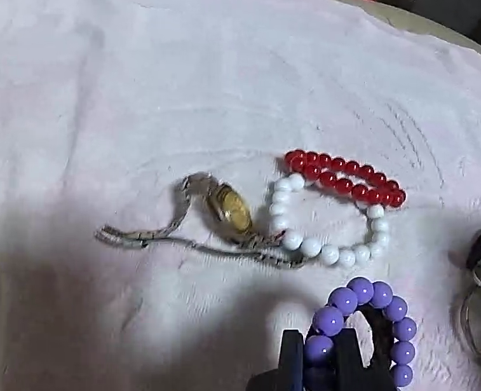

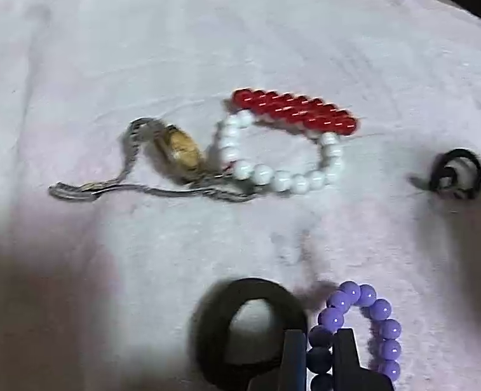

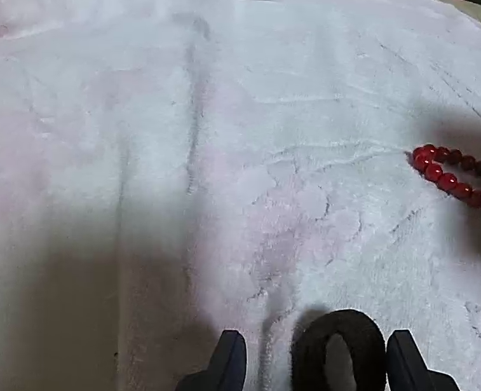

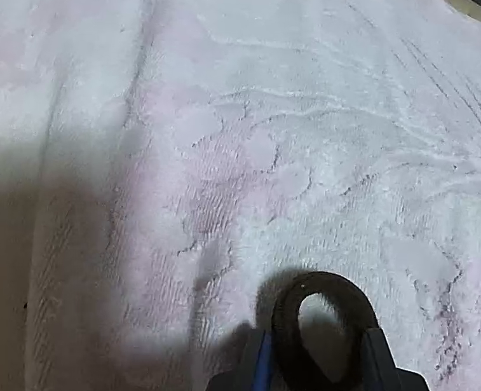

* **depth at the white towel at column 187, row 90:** 7 in
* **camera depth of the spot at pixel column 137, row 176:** 6 in
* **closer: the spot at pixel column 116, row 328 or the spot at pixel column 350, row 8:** the spot at pixel column 116, row 328
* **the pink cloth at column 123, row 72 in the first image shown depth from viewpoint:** 11 in
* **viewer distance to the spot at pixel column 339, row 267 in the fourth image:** 6 in
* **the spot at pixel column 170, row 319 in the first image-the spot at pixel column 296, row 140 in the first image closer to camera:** the spot at pixel column 170, row 319 in the first image
